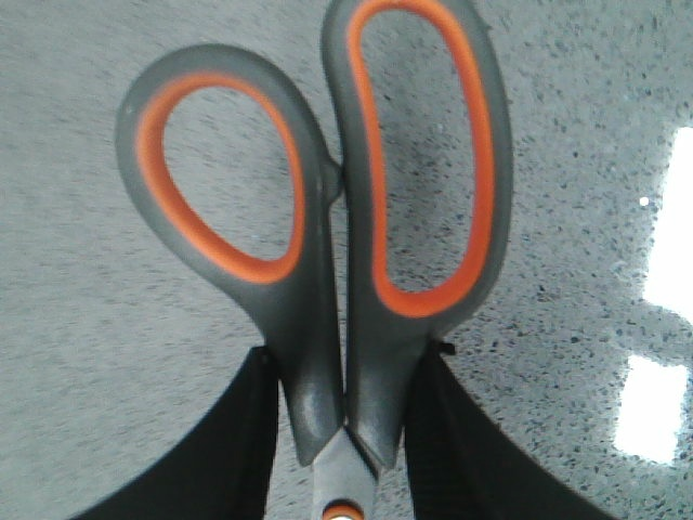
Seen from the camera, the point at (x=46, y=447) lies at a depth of 0.35 metres.
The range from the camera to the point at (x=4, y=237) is 0.35 metres.
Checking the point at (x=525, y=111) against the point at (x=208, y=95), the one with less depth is the point at (x=525, y=111).
